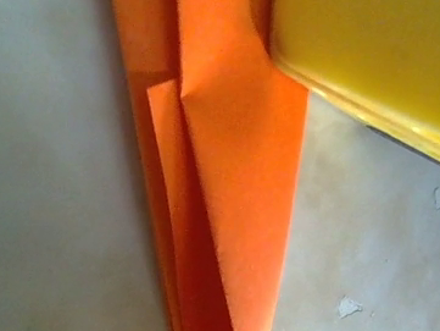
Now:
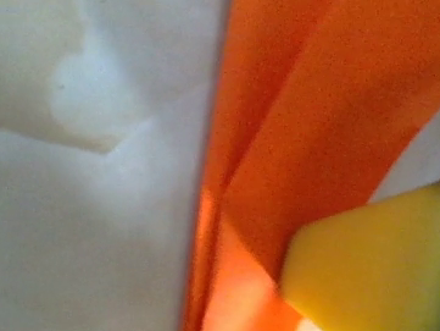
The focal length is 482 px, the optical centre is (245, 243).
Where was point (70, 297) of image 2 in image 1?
out of view
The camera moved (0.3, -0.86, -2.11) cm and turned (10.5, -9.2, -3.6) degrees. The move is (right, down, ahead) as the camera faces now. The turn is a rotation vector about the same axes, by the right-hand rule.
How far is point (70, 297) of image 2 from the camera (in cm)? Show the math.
In image 1: out of view, so can't triangulate
Estimated depth ≈ 7.6 cm
